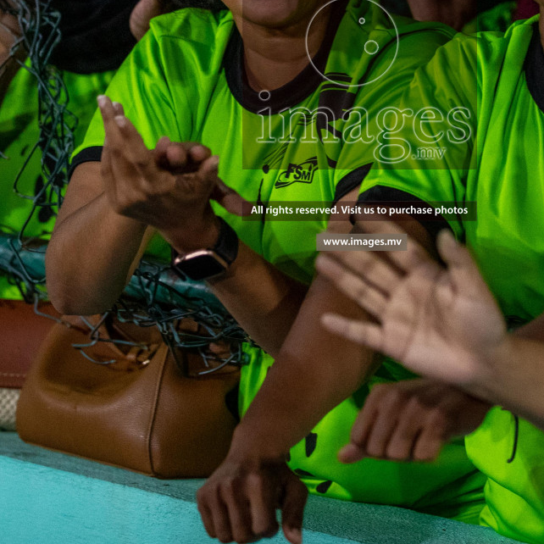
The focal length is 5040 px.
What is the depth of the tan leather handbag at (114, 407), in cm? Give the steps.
Edge pixels: (30, 367), (236, 424)
Actual size ≈ 17.8 cm
Size in the image = √((236 - 30)² + (424 - 367)²) = 214 px
Distance from the camera = focal length · actual size / size in the image = 5040 · 17.8 / 214 = 419.2 cm
